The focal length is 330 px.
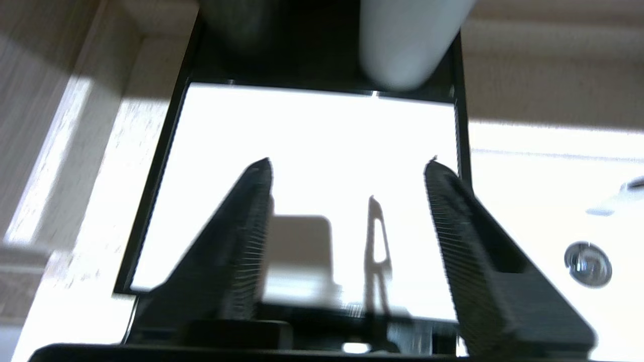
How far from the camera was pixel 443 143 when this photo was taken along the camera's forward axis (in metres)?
0.254

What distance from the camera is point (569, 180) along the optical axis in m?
0.323

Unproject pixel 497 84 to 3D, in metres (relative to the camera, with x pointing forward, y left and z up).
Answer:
(0.347, -0.184, 0.106)

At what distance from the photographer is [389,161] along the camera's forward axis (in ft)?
0.812

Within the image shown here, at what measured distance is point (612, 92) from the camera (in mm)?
345

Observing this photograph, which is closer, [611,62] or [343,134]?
[343,134]

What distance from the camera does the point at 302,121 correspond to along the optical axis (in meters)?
0.261

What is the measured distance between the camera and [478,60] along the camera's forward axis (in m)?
0.356

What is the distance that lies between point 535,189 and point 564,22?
0.645 feet

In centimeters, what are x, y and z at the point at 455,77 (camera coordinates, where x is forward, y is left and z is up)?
(28.2, -11.3, 9.3)

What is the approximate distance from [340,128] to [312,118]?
0.024m

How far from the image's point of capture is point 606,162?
0.325 m

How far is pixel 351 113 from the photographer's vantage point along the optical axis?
0.263 meters

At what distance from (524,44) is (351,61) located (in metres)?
0.214

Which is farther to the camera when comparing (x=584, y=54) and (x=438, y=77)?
(x=584, y=54)

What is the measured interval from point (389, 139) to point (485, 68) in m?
0.181

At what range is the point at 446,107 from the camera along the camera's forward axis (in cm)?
26.7

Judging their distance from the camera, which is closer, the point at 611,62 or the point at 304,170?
the point at 304,170

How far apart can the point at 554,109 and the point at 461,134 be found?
157 mm

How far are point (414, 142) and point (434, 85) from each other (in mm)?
62

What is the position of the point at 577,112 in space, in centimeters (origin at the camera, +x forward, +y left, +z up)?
(33.6, -26.1, 7.4)
